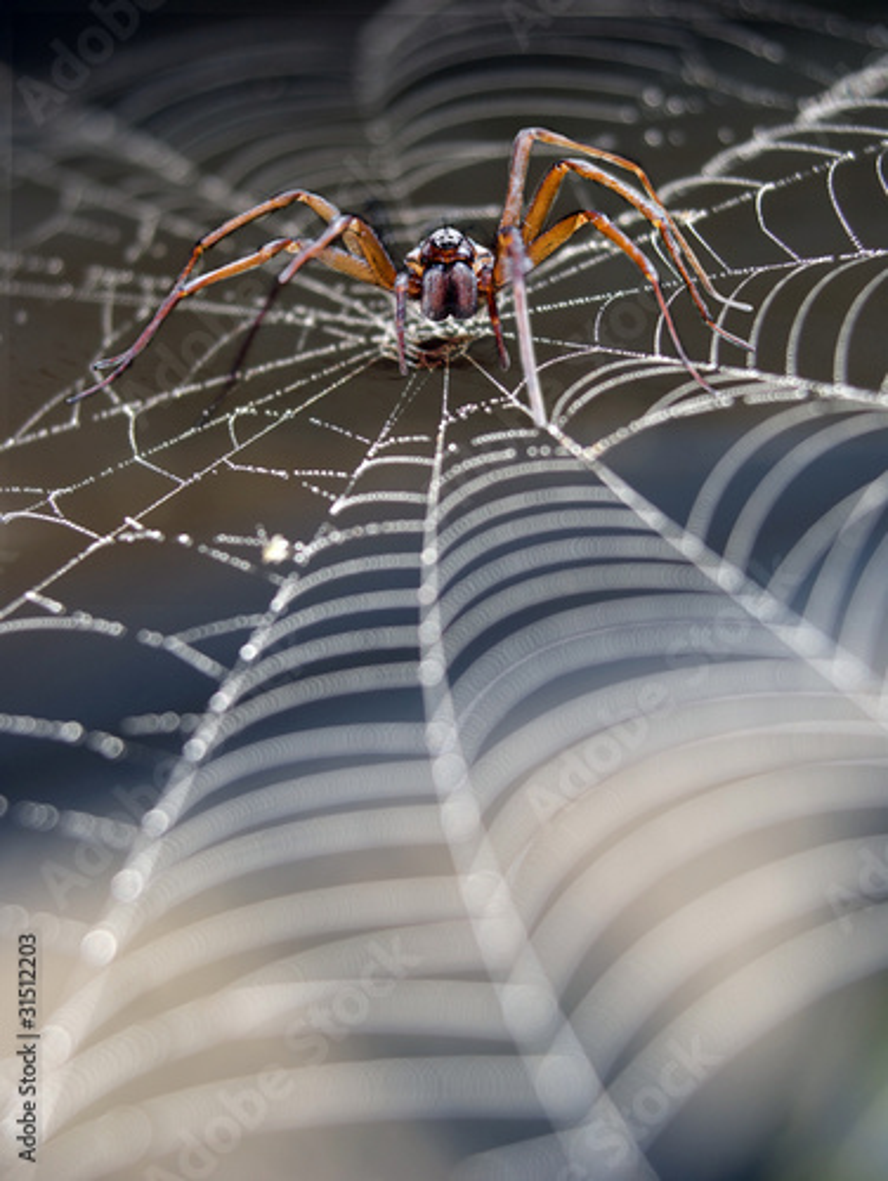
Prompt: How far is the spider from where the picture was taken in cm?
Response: Around 8.2cm.

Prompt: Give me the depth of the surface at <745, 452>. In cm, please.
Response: Around 7.7cm.

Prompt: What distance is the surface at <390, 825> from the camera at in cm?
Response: Around 6.2cm.

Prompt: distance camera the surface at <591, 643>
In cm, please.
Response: Around 6.8cm.

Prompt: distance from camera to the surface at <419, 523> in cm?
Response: Around 7.5cm.

